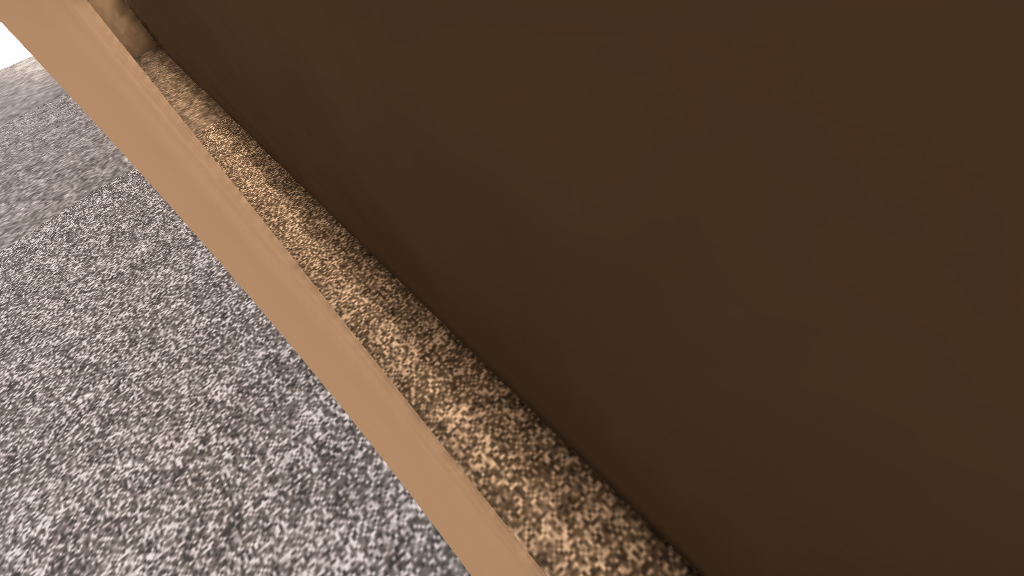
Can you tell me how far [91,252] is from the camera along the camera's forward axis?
144.7 centimetres

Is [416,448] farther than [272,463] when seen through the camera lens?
No

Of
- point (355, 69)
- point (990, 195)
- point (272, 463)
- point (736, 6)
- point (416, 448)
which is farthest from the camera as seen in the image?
point (272, 463)

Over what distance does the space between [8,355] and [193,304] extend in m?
0.504

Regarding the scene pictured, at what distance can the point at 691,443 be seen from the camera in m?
0.379

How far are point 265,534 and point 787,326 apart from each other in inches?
33.71

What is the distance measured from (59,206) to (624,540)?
2.153 m

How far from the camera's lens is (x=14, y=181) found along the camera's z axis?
75.79 inches

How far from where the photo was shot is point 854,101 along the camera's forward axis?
0.451 feet

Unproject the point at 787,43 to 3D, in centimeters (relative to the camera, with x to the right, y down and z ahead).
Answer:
(8.2, -7.3, 14.2)

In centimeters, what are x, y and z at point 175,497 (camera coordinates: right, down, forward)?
(-60.3, 37.5, 84.8)

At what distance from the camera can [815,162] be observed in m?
0.158

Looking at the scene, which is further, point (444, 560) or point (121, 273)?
point (121, 273)

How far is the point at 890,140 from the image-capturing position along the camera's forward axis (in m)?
0.136

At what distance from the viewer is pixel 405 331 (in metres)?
0.986

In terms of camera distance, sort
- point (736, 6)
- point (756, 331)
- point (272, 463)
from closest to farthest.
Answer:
point (736, 6)
point (756, 331)
point (272, 463)

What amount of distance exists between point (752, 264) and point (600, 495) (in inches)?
23.24

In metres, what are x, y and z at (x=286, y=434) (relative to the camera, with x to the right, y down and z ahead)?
(-0.421, 0.274, 0.885)

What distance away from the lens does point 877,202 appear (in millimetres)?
150

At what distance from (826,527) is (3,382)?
1.661 m

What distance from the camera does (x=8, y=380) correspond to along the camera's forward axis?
1145mm

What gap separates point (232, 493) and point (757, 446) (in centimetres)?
87.4

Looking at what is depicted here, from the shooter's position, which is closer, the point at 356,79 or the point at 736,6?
the point at 736,6
